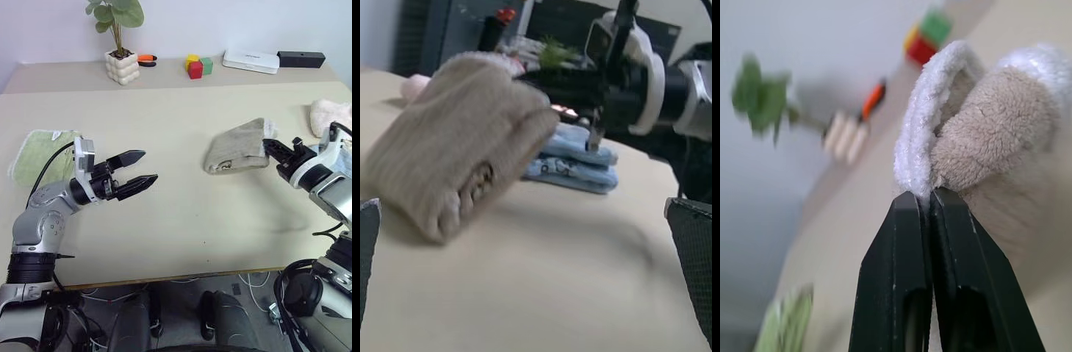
> Distance between the towel at (460, 139) and the light-blue cloth at (574, 154) please
(in cm) Number only.
21.1
> The light-blue cloth at (574, 154) is further than the point at (690, 87) by how much? (in cm) Number only.
14.6
> distance camera the towel at (460, 139)
(in cm) Number only.
29.4
> what is distance between the point at (402, 87) and the point at (658, 169)
(in cm) Number only.
42.0
